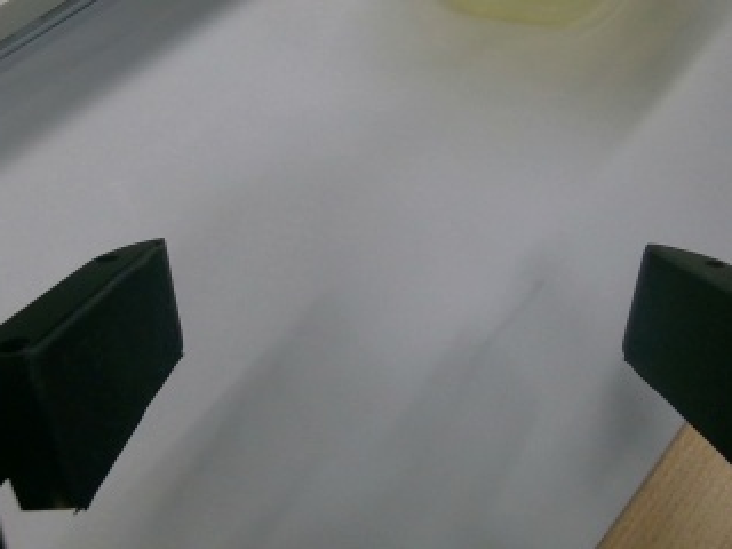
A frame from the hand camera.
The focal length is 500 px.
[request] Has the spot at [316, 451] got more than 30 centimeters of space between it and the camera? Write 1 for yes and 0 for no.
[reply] 0
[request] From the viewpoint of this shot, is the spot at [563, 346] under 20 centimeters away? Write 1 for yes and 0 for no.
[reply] 1
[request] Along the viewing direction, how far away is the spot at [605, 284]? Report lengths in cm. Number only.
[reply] 13.1
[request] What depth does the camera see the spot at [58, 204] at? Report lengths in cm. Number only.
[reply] 15.1
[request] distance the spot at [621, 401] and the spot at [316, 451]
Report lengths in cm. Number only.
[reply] 7.3
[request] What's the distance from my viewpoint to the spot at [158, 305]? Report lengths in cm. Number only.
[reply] 8.9
